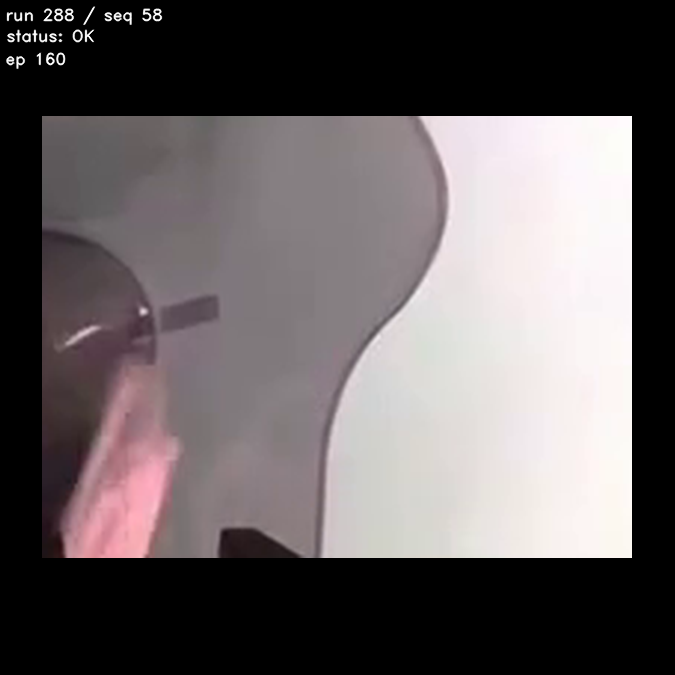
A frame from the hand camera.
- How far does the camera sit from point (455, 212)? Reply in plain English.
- Roughly 24 centimetres from the viewpoint.
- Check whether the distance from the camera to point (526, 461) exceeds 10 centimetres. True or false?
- True
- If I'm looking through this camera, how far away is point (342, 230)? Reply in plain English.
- Depth: 14 centimetres.
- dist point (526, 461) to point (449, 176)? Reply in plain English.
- ~7 centimetres
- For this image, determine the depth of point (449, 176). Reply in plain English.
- Somewhere near 24 centimetres.
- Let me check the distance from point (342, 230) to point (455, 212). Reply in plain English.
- My estimate is 10 centimetres.
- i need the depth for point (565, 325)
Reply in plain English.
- Close to 25 centimetres.
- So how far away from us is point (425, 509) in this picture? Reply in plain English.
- It's roughly 22 centimetres from the lens.
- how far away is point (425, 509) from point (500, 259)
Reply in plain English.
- Looks like 6 centimetres.
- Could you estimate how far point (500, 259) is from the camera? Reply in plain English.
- It's about 24 centimetres away.
